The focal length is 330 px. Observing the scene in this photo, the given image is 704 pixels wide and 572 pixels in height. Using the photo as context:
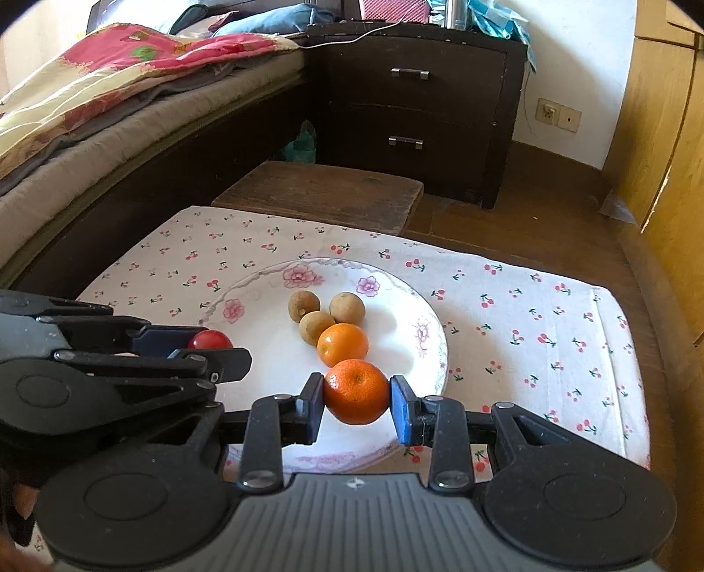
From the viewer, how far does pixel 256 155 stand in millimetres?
648

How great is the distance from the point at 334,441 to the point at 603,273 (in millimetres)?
891

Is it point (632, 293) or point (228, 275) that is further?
point (632, 293)

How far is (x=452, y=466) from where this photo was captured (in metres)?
0.061

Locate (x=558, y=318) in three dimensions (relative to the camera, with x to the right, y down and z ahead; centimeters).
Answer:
(19.4, 1.2, 26.9)

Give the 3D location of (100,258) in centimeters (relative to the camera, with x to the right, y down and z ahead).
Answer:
(-34.4, -6.4, 34.4)

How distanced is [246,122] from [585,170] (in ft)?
3.873

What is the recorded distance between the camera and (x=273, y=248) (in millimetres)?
351

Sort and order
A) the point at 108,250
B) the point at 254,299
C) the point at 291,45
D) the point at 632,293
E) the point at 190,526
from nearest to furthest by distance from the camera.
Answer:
the point at 190,526 → the point at 254,299 → the point at 108,250 → the point at 291,45 → the point at 632,293

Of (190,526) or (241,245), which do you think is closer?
(190,526)

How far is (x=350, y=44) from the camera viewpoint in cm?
63.2

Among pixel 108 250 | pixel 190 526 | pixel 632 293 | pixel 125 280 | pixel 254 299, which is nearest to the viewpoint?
pixel 190 526

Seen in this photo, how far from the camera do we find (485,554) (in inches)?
1.45

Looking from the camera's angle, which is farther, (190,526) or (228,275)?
(228,275)

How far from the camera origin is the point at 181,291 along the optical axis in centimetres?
30.2

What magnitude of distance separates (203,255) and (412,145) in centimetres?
67.5

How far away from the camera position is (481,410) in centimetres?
21.6

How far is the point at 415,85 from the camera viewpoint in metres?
0.673

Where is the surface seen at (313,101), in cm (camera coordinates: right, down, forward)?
(-11.4, -56.8, 78.0)

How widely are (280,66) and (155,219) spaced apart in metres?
0.493

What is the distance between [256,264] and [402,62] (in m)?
0.671

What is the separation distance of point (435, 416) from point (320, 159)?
0.942m

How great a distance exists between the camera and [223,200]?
0.427m
